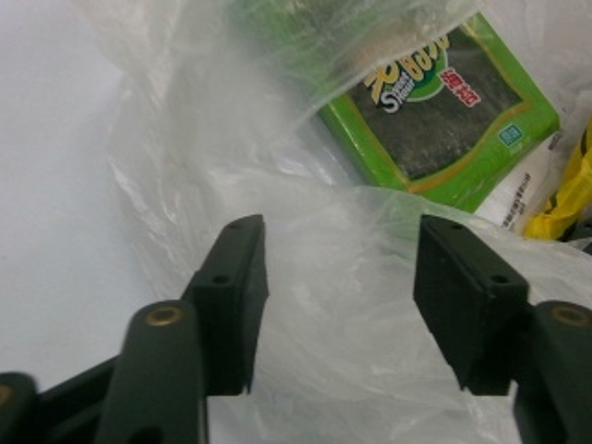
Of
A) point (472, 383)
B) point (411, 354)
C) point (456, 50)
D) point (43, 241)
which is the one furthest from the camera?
point (456, 50)

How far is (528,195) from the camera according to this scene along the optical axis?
20.3 cm

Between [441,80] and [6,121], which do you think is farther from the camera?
[441,80]

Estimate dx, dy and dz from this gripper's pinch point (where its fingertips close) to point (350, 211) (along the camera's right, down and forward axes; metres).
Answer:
(0.011, -0.012, 0.052)

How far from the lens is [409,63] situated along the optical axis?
0.580 ft

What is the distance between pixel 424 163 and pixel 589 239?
0.285ft

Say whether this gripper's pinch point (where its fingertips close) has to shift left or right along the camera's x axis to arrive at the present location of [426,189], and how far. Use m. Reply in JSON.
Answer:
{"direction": "right", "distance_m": 0.040}

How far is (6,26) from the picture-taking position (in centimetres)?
15.1

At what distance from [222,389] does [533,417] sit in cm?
5.4

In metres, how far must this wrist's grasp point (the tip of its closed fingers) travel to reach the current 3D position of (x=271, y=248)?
0.05

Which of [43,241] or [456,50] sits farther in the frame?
[456,50]

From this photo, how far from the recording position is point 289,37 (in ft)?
0.59

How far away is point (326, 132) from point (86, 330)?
0.395 feet

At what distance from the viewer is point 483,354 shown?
72 mm

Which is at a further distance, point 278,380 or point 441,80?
point 441,80

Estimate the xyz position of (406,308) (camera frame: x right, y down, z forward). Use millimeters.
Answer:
(45, 35, 162)

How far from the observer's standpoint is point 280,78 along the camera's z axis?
0.589 feet

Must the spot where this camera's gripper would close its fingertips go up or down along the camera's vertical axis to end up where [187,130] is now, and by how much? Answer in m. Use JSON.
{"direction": "up", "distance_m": 0.044}

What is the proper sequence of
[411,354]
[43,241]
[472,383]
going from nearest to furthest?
[472,383] → [43,241] → [411,354]

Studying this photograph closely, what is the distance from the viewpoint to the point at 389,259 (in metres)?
0.16

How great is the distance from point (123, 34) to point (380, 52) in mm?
108

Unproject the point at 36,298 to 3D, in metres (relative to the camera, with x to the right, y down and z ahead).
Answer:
(-0.084, 0.025, 0.131)

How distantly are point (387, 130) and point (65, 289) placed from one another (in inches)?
5.16

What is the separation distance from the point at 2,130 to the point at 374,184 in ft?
0.44

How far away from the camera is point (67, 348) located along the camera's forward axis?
0.13 m

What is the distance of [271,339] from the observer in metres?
0.14

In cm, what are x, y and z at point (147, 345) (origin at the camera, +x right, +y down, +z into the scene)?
(-2.2, 1.8, 6.0)
